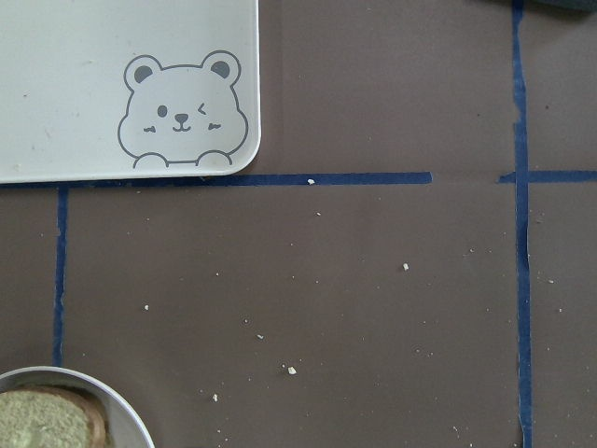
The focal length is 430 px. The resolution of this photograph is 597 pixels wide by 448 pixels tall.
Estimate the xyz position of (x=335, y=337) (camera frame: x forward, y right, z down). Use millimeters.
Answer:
(360, 30, 96)

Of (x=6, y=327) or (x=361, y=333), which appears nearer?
(x=361, y=333)

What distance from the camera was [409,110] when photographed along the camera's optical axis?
14.37 inches

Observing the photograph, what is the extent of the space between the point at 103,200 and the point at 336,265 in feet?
0.702

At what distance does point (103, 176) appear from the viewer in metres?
0.380

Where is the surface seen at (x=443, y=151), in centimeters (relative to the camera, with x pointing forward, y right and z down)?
(36.1, 12.0, -5.9)

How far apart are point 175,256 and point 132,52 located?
0.614ft

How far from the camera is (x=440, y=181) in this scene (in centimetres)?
36.0

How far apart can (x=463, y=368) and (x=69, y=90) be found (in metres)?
0.419

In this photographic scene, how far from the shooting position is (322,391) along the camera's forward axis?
14.13 inches

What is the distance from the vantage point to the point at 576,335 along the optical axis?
0.345m

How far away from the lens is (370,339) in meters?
0.358

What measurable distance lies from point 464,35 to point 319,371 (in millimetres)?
309

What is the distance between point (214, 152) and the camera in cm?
37.6

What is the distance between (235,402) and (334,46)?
316 millimetres

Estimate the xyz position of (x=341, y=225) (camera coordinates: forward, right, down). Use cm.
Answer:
(36.5, 3.6, 0.2)

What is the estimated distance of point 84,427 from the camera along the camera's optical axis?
13.11 inches

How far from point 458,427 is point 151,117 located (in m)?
0.369

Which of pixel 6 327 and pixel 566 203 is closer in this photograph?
pixel 566 203

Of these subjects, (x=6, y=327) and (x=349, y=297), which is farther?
(x=6, y=327)

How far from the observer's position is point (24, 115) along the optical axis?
1.289 feet
